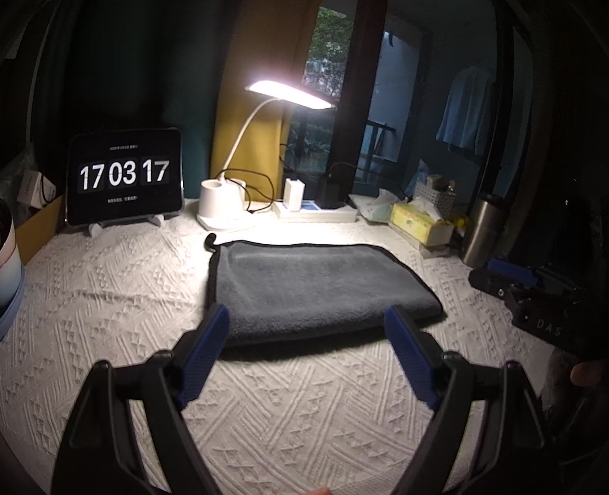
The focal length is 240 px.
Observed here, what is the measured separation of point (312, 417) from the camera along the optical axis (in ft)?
0.518

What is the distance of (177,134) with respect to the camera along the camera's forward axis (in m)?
0.396

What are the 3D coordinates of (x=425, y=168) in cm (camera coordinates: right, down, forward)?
(34.8, -22.7, 59.4)

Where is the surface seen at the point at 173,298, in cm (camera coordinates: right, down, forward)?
(-14.9, 5.8, 23.8)

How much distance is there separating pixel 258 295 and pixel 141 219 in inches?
12.03

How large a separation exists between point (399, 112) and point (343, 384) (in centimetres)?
257.6

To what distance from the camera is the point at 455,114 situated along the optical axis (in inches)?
56.41

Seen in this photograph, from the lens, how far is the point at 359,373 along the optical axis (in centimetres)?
20.3

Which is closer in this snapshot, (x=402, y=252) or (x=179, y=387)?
(x=179, y=387)

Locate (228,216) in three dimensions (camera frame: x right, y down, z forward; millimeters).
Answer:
(-143, -58, 433)

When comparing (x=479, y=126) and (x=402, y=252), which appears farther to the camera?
(x=479, y=126)

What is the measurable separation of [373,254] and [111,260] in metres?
0.421

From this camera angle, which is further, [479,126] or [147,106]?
[479,126]

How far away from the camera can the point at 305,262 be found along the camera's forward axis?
1.094ft

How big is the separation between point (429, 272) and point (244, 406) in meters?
0.378

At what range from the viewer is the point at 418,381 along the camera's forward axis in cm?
7.1

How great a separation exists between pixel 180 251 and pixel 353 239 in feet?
1.050

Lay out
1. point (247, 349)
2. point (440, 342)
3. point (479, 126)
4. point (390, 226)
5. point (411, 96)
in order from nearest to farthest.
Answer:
point (247, 349) → point (440, 342) → point (390, 226) → point (479, 126) → point (411, 96)

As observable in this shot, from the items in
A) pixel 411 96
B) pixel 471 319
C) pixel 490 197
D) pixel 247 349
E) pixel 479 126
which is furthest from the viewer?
pixel 411 96

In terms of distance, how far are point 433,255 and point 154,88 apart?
0.676 meters

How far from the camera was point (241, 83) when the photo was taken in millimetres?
366

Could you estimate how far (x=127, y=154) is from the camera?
0.336 meters

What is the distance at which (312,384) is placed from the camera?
7.37 inches
